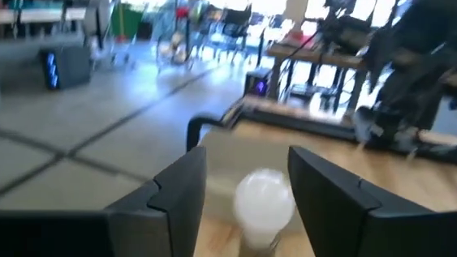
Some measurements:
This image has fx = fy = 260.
Expressed in the hand's own frame, the displacement to the lamp bulb at <264, 200> is 0.025 m right, 0.101 m down and 0.102 m forward.
